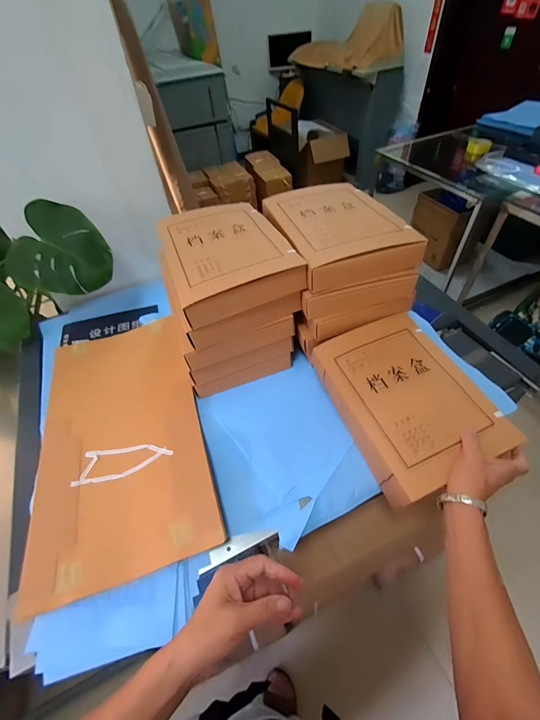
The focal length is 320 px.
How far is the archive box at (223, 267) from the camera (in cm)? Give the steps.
Edges: (178, 301), (304, 261)
Real size ≈ 25.9 cm
Size in the image = sqrt((304 - 178)^2 + (301 - 261)^2) = 132 px
Depth = focal length * real size / size in the image = 320 * 25.9 / 132 = 62.8 cm
